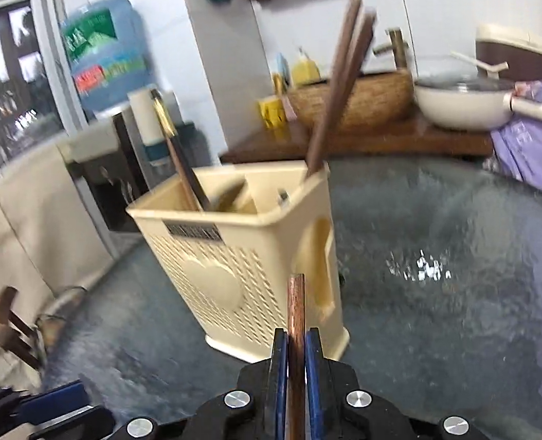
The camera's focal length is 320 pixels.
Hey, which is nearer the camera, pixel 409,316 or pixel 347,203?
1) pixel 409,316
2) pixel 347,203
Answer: 1)
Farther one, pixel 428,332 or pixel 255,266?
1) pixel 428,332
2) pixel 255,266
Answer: 1)
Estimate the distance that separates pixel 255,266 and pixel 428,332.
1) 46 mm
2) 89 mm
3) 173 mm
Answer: 3)
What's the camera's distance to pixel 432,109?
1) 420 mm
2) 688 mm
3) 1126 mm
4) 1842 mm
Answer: 2)
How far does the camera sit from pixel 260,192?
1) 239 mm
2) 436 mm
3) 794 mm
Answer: 1)
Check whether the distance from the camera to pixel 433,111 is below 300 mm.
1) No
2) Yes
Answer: 1)
